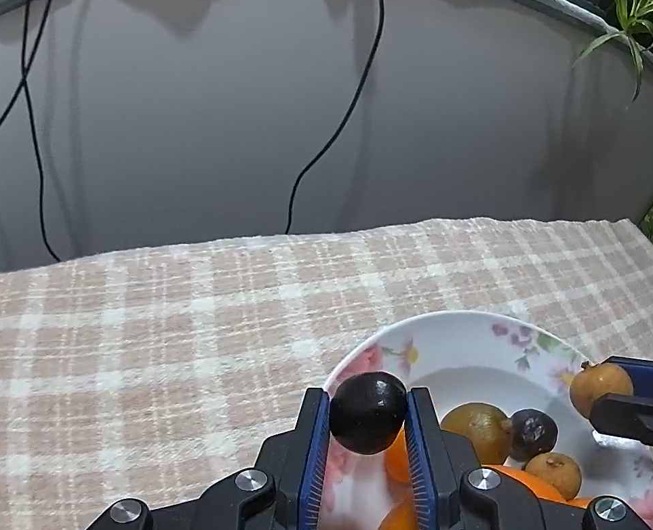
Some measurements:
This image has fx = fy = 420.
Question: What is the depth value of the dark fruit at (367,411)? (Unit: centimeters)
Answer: Approx. 10.8 centimeters.

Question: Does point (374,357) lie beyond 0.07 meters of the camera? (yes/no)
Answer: Yes.

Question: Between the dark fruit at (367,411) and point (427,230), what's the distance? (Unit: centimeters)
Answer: Approx. 20.6 centimeters.

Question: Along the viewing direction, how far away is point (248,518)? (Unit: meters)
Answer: Approx. 0.069 meters.

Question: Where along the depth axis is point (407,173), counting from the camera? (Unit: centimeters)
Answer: Approx. 45.5 centimeters.

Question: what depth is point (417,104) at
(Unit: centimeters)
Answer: Approx. 39.0 centimeters.

